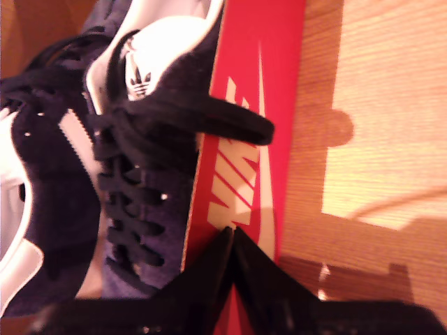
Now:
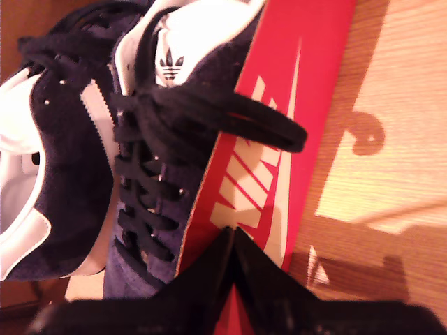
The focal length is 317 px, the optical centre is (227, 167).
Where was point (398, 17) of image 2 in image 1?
[363, 24]
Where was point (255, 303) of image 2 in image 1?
on the gripper
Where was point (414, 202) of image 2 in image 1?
[384, 200]
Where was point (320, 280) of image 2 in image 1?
hidden
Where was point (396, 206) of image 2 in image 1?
[367, 205]
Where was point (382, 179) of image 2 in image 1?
[353, 180]
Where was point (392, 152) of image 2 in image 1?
[362, 153]
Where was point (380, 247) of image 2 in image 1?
[355, 245]
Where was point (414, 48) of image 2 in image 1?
[378, 53]
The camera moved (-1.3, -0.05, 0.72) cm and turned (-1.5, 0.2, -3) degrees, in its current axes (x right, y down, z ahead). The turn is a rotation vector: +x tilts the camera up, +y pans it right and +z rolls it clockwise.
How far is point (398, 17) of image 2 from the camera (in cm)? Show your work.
Match in image 1: (363, 24)
Lens distortion: small
With the camera's turn undone = (363, 24) rotated by (1.5, -0.2, 3) degrees = (371, 22)
Parallax in x = 371 - 398 = -27 px
Pixels from centre = 371 - 227 = 144 px
Depth = (focal length * move right - pixels from centre * move ahead) / parallax = (317 * (-1.3) - 144 * 0.72) / (-27) = (-412.1 - 103.68) / (-27) = -515.78 / (-27) = 19.1 cm
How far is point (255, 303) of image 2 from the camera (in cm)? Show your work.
Match in image 1: it moves with the camera, so can't triangulate
Depth by eye ≈ 8.0 cm
